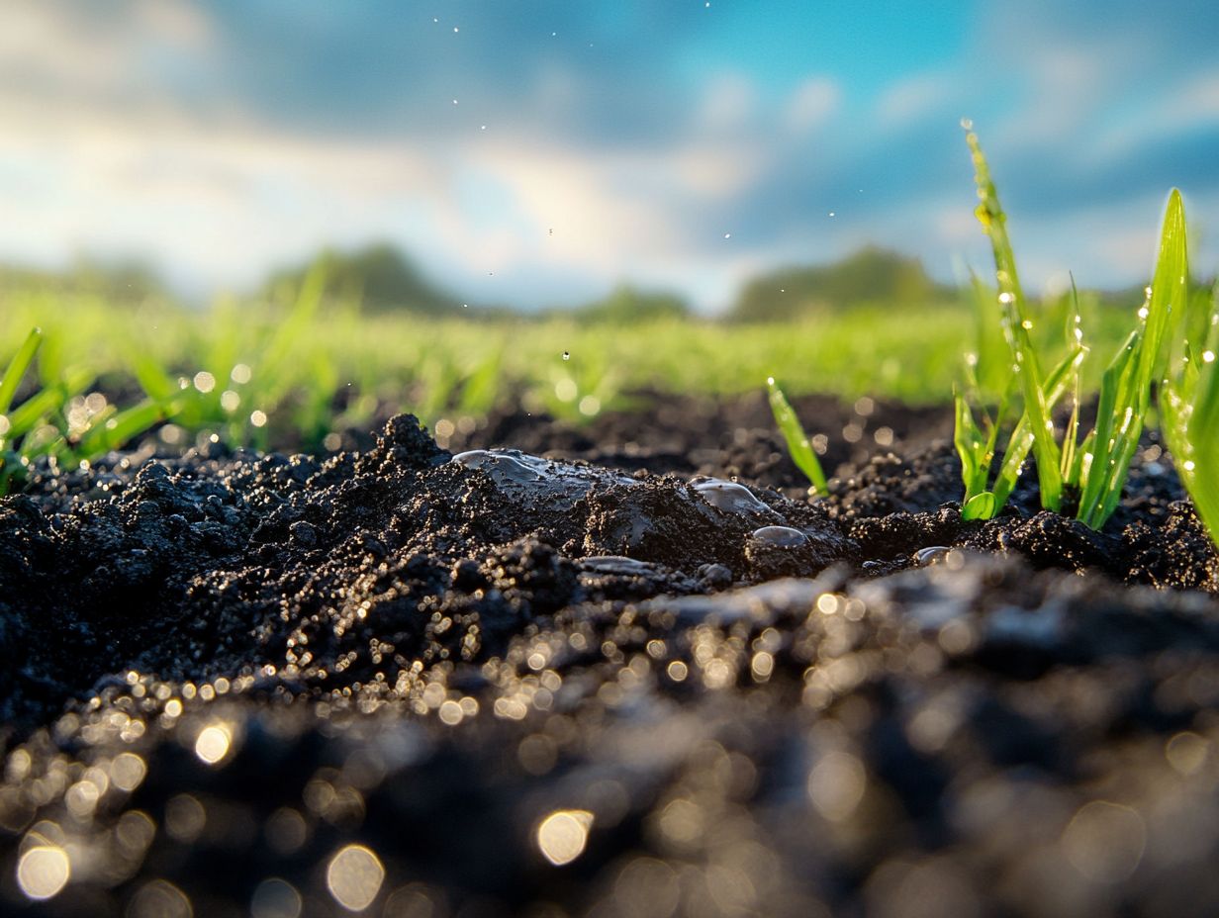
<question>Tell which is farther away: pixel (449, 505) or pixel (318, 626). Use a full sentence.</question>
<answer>Looking at pixel (449, 505) and pixel (318, 626), the one further back is pixel (449, 505).</answer>
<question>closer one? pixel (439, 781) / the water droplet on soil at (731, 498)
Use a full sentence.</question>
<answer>The nearer to the camera, of pixel (439, 781) and the water droplet on soil at (731, 498), is pixel (439, 781).</answer>
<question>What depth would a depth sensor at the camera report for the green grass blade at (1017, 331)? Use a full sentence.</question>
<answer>From where the picture was taken, the green grass blade at (1017, 331) is about 0.278 m away.</answer>
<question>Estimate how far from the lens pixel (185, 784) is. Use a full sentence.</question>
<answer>The camera sees pixel (185, 784) at a depth of 0.184 m.</answer>
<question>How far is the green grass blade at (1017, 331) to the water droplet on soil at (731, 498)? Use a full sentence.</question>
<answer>The actual distance between the green grass blade at (1017, 331) and the water droplet on soil at (731, 498) is close to 0.068 m.</answer>
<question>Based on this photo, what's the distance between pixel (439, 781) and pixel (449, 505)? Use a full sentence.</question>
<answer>In the real scene, pixel (439, 781) and pixel (449, 505) are separated by 0.099 m, point to point.</answer>
